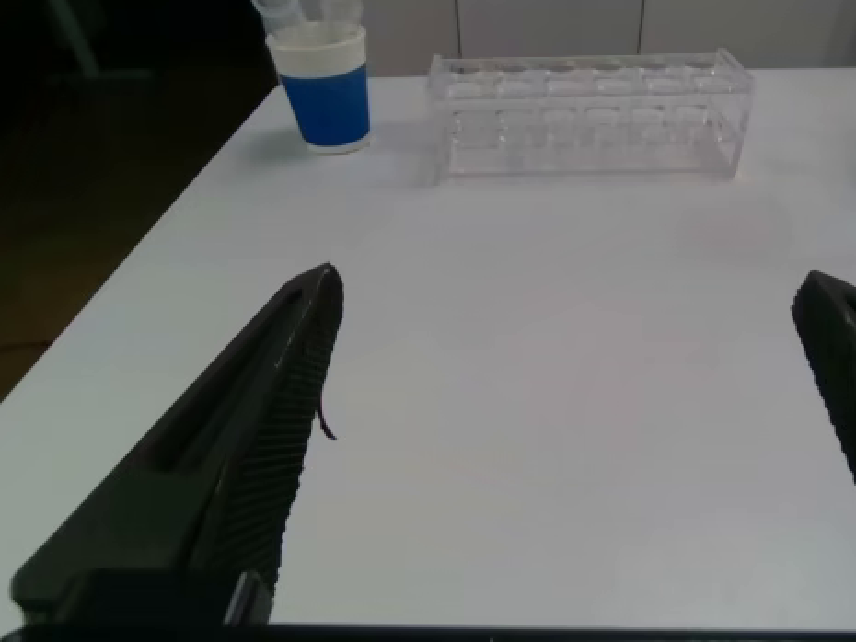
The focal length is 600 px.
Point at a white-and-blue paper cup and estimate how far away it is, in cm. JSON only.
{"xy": [321, 68], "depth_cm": 46.0}
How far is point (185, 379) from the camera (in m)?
0.311
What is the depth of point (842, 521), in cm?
24.3
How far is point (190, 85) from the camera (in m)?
2.818
